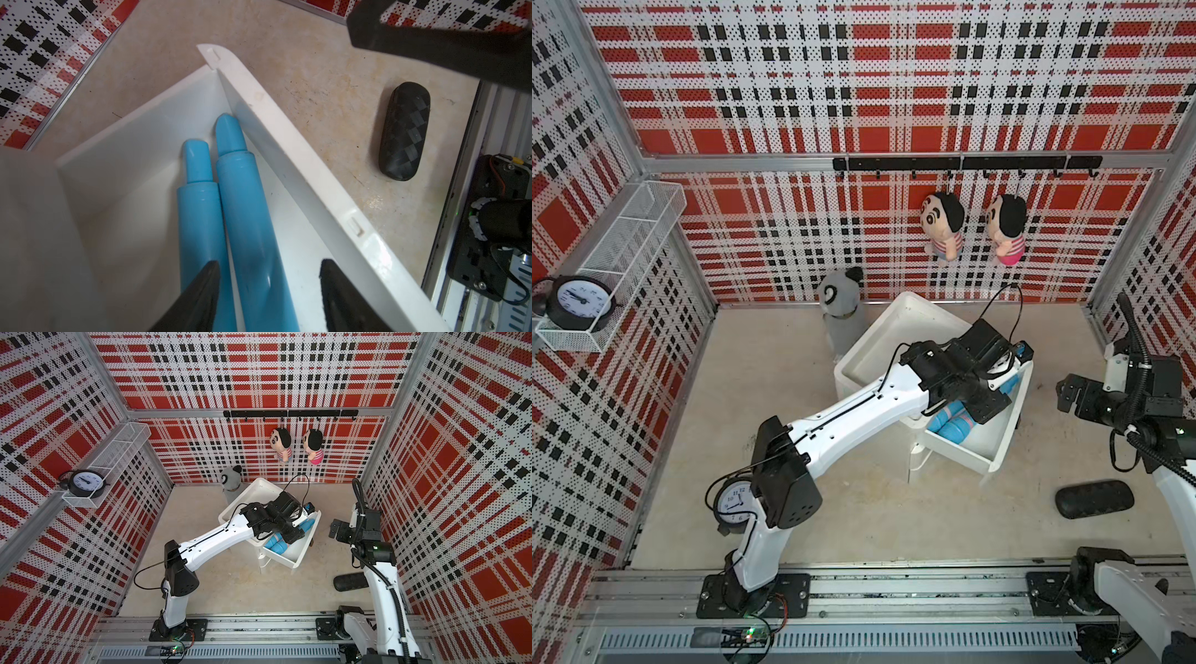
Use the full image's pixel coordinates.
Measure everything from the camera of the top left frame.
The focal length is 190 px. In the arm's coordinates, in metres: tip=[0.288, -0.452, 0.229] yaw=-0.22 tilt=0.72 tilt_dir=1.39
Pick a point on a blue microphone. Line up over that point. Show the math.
Blue microphone: at (244, 202)
Going straight down, the gripper lands at: (270, 258)
Error right in the image ~ -0.017 m
Error up in the image ~ 0.033 m
Image right, in the arm's axes = (cos(yaw), sin(yaw)) = (cos(-0.22), sin(-0.22)) = (0.976, -0.218)
Image up, in the arm's axes = (-sin(yaw), cos(yaw)) = (0.218, 0.976)
Move = error right * image right + error up * image up = -0.017 * (0.976, -0.218) + 0.033 * (0.218, 0.976) = (-0.009, 0.036) m
Target = tip + move = (0.288, -0.452) + (-0.009, 0.036) = (0.279, -0.416) m
Length of the move = sqrt((-0.009)**2 + 0.036**2) = 0.037 m
Lined up before the move (within 0.02 m)? 0.037 >= 0.02, so no
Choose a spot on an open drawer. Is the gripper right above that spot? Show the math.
Open drawer: at (287, 142)
Going straight down, the gripper lands at: (270, 258)
Error right in the image ~ 0.011 m
Error up in the image ~ 0.062 m
Image right, in the arm's axes = (cos(yaw), sin(yaw)) = (cos(-0.22), sin(-0.22)) = (0.976, -0.218)
Image up, in the arm's axes = (-sin(yaw), cos(yaw)) = (0.218, 0.976)
Move = error right * image right + error up * image up = 0.011 * (0.976, -0.218) + 0.062 * (0.218, 0.976) = (0.024, 0.058) m
Target = tip + move = (0.288, -0.452) + (0.024, 0.058) = (0.312, -0.394) m
Length of the move = sqrt(0.024**2 + 0.058**2) = 0.063 m
Lined up (within 0.02 m)? 0.063 >= 0.02, so no
